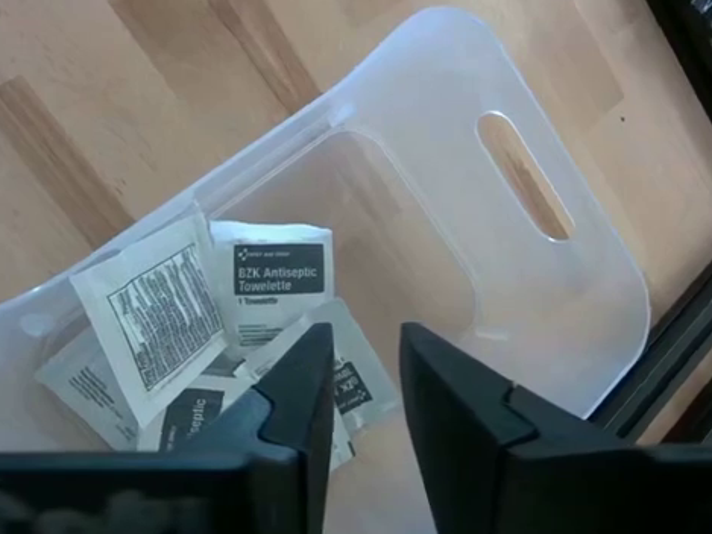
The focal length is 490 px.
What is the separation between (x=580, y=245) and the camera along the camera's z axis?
18.6 cm

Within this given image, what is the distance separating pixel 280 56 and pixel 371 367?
141 mm

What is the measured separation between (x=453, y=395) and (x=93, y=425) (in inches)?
6.18

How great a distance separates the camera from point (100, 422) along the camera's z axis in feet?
0.588

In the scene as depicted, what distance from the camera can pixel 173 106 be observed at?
0.199 m

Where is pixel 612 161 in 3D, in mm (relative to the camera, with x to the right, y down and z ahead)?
(146, -60, 288)

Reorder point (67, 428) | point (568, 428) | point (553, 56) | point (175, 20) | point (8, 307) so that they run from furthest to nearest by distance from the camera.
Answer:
point (553, 56) > point (175, 20) > point (67, 428) > point (8, 307) > point (568, 428)

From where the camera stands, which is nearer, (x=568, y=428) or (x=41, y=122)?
(x=568, y=428)

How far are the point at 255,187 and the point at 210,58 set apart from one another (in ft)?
0.189

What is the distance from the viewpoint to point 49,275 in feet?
0.589

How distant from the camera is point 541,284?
21.3 cm

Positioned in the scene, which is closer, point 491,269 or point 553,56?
point 491,269

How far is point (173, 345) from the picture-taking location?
17.0 cm

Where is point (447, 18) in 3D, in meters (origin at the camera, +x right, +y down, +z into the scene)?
(0.028, -0.077, 0.155)

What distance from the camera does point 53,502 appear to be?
0.106 feet

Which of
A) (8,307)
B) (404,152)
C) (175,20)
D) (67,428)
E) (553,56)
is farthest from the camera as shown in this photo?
(553,56)

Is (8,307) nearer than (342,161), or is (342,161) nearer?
(8,307)

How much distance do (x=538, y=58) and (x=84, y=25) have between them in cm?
22.2

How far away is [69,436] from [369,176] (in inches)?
6.43

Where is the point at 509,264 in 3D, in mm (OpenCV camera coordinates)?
(69, -1, 227)

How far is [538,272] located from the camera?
0.695 ft

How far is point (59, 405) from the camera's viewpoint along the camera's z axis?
0.179 metres
